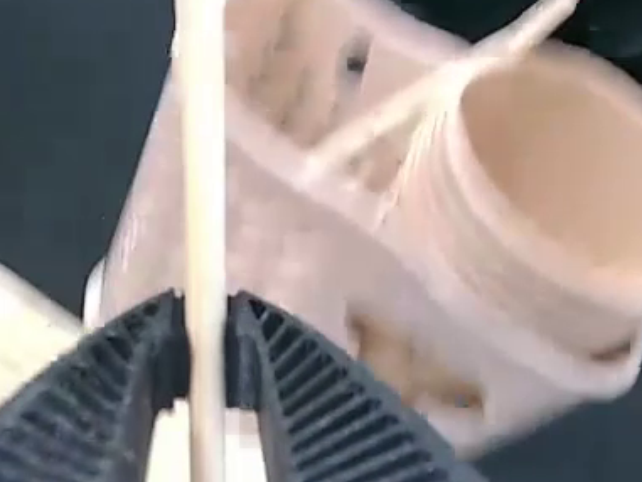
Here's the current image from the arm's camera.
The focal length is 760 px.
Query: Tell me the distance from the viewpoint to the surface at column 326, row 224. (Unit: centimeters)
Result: Roughly 20.4 centimeters
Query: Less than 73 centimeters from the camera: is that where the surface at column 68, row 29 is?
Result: Yes
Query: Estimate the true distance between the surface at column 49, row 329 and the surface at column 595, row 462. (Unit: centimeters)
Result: Roughly 25.4 centimeters
